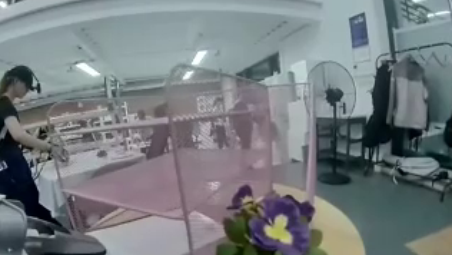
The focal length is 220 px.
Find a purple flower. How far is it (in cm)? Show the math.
Pixel: (282, 231)
Opposite edges: (258, 217), (309, 236)
Apparent size = √((309 − 258)² + (236 − 217)²) = 54 px
Real size ≈ 5.2 cm
Depth = focal length × real size / apparent size = 220 × 5.2 / 54 = 21.2 cm
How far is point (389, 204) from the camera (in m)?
1.745
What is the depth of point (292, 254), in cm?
18.2
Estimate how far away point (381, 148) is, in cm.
244.9
